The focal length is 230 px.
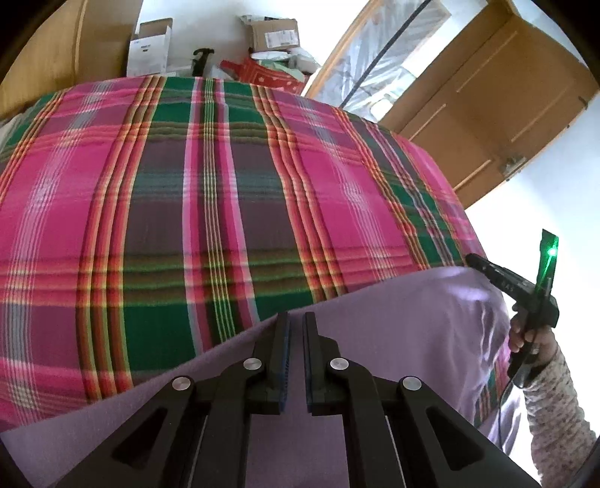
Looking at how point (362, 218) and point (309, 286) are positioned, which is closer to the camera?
point (309, 286)

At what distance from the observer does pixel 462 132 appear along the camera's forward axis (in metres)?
0.991

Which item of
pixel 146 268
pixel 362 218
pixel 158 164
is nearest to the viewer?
pixel 146 268

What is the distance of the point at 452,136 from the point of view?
41.94 inches

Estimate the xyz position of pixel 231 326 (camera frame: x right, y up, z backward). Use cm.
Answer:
(-3.6, -3.6, -11.6)

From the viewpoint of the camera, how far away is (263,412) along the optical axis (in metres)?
0.062

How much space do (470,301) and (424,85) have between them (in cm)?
177.7

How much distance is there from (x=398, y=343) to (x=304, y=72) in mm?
1009

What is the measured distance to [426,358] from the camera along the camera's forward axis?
0.492 feet

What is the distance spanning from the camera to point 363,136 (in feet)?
0.985

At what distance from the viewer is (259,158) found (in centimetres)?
18.0

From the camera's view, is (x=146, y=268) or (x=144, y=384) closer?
(x=144, y=384)

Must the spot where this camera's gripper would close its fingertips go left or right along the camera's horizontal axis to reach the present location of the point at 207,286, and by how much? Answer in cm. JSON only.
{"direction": "left", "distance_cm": 4.9}

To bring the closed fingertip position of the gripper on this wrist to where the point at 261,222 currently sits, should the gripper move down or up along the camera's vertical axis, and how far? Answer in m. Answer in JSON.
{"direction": "up", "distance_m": 0.058}

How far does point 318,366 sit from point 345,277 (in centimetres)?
9.5

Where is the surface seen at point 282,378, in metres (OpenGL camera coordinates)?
(-0.006, -0.040, -0.070)

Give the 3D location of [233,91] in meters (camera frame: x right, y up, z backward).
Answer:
(-0.079, 0.200, -0.218)

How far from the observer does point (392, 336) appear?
14.6 cm

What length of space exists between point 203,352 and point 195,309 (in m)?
0.023

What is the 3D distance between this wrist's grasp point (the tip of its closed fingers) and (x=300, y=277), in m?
0.028

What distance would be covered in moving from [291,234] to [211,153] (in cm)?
9.2

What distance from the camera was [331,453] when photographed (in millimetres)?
100

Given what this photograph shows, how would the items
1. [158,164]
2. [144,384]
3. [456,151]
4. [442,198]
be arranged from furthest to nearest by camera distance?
[456,151] → [442,198] → [158,164] → [144,384]

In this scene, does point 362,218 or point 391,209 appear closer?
point 362,218

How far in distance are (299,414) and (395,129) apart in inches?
75.00

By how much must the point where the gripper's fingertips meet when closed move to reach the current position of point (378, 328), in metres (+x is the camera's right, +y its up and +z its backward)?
(0.053, -0.012, -0.012)

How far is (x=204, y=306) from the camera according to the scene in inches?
4.47
